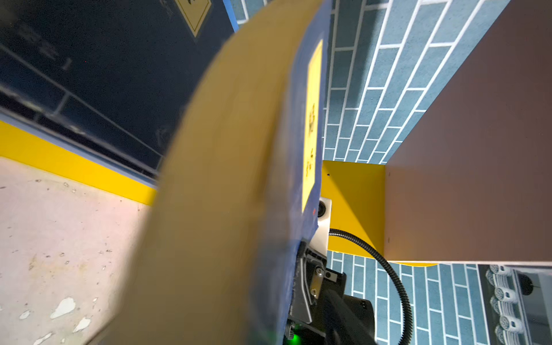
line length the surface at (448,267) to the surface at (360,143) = 54.2 centimetres
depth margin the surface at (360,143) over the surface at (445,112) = 38.7 centimetres
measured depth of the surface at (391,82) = 42.4 centimetres
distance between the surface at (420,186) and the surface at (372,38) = 26.9 centimetres
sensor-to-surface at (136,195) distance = 27.4 centimetres
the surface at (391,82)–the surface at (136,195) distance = 53.0 centimetres
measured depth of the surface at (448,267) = 70.2 centimetres
